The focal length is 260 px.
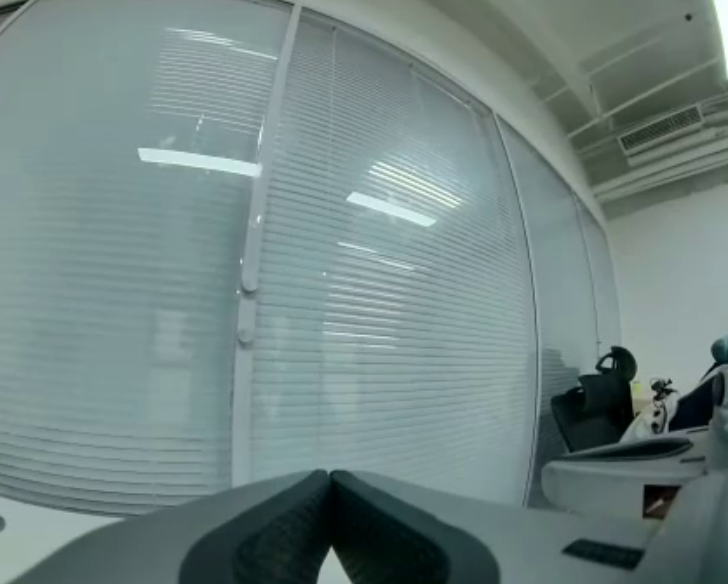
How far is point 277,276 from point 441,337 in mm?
470

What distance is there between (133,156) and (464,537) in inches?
27.77

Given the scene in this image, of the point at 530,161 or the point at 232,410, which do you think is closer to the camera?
the point at 232,410

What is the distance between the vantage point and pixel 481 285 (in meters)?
0.868

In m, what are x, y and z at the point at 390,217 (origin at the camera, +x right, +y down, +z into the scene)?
(0.073, -0.201, 0.708)

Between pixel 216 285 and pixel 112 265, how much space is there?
0.203 meters

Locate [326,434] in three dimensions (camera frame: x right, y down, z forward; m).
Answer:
(-0.074, 0.300, 0.494)

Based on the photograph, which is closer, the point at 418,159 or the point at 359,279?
the point at 359,279

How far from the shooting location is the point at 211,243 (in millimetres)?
456

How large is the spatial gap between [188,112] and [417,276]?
2.282 ft

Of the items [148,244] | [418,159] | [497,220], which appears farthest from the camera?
[497,220]

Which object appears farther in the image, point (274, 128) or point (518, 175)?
point (518, 175)

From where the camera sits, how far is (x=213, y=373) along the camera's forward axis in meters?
0.406

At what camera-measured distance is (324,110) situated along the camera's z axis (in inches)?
26.94

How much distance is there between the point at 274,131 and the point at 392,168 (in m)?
0.344

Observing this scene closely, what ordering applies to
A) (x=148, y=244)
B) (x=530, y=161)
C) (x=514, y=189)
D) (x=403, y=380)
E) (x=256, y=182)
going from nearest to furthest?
(x=148, y=244)
(x=256, y=182)
(x=403, y=380)
(x=514, y=189)
(x=530, y=161)

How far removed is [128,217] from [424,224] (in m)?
0.727

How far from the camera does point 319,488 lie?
3.15 inches

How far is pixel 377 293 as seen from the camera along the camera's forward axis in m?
0.631

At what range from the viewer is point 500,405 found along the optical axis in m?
0.825

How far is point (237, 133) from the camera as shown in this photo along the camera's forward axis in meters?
0.533

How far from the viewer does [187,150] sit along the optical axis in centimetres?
46.4

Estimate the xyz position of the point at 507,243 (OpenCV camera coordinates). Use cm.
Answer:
(57.8, -20.7, 102.6)
